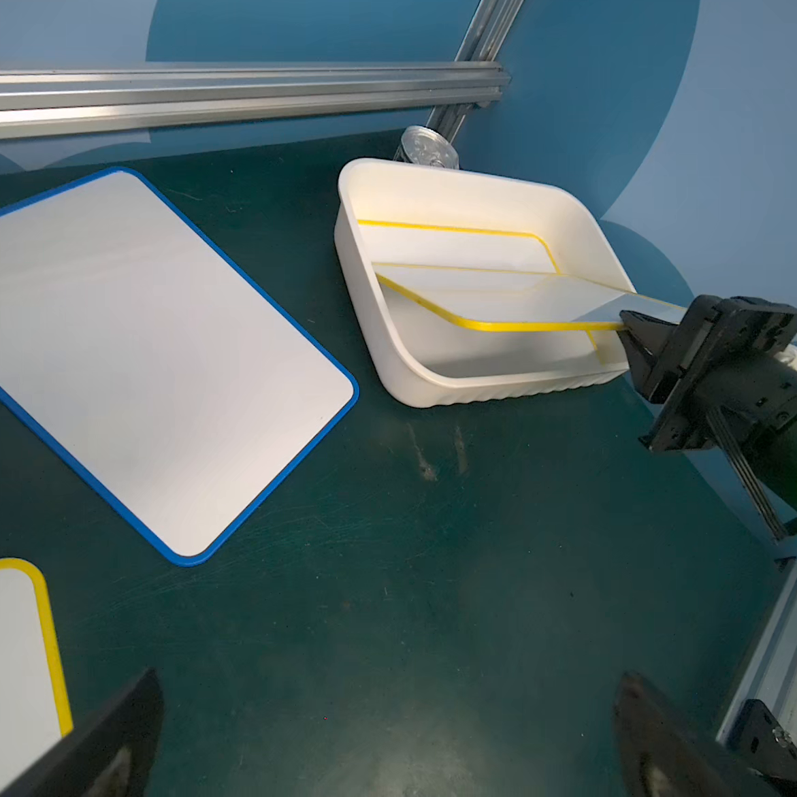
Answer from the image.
I need the approach-axis distance from the fingertips to the blue-edged whiteboard at (82, 296). I need it in centimetres. No need to be exact. Reply in plain English.
For the fingertips to be even with the blue-edged whiteboard at (82, 296), the arm must advance 29 cm.
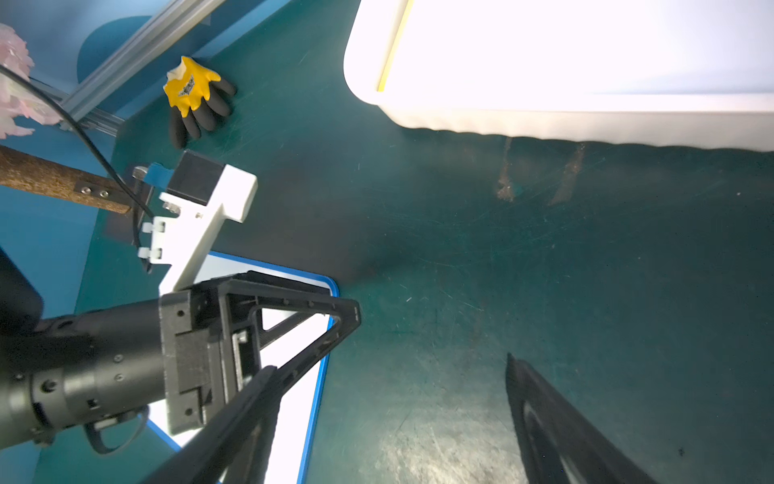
I need the approach-axis distance from the fingertips to the blue-edged board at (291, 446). I need it in centimetres. No need to be exact. Reply in plain English.
For the fingertips to be even with the blue-edged board, the arm must advance 8 cm.
